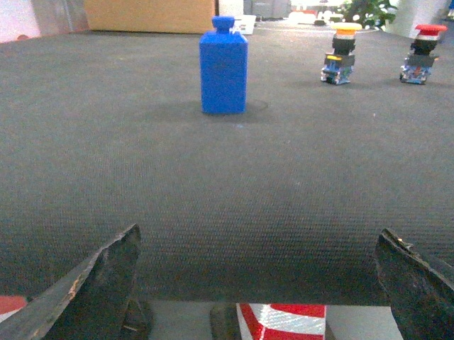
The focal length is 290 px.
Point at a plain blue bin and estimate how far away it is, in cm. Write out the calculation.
Pixel: (223, 47)
Opposite edges: (223, 16), (223, 113)
Apparent size = 113 − 16 = 97 px
True size ≈ 9.2 cm
Distance = focal length × true size / apparent size = 290 × 9.2 / 97 = 27.5 cm
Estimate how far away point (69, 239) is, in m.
0.169
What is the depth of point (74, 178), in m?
0.201
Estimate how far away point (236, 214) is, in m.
0.177
